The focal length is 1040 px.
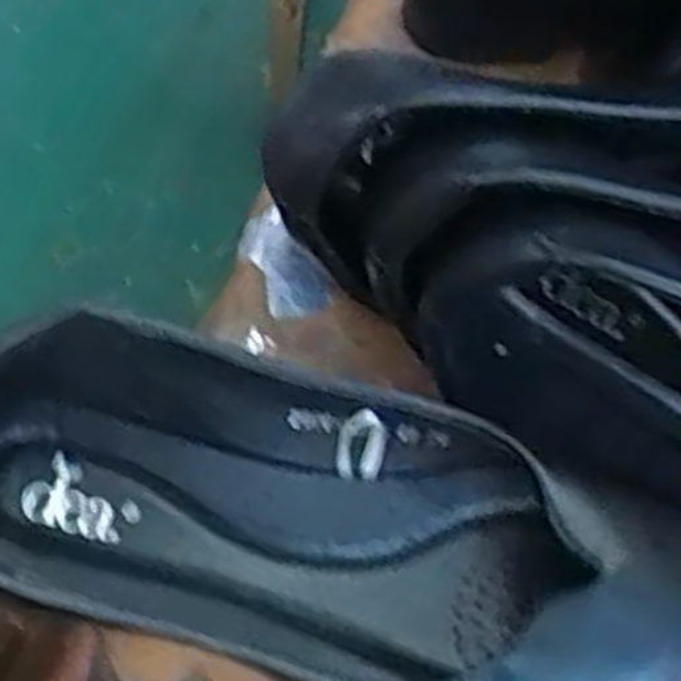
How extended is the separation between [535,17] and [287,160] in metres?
0.10

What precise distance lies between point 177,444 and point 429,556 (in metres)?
0.08

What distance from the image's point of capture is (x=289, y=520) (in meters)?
0.29

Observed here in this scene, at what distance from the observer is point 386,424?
0.29m

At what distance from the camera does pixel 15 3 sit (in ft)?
4.87

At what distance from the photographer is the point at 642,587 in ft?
0.84

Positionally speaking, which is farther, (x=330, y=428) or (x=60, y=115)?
(x=60, y=115)

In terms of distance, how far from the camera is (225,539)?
285 millimetres

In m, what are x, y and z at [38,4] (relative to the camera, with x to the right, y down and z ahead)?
(-0.436, -0.486, 1.489)

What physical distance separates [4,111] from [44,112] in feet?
0.16

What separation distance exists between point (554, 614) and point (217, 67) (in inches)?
49.36

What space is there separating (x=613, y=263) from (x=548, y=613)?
3.31 inches

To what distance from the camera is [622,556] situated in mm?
260

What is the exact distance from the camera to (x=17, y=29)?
1.45 meters

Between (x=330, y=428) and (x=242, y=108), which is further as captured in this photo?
(x=242, y=108)

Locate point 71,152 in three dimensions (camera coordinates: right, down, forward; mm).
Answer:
(-345, -241, 1328)

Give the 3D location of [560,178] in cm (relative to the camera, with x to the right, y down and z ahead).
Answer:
(5.5, -4.1, 26.2)

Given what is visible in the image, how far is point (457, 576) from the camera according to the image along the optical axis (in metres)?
0.28

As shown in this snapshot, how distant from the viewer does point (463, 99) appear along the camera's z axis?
0.28 meters

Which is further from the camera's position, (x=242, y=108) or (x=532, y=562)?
(x=242, y=108)

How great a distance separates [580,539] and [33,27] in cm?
139.3
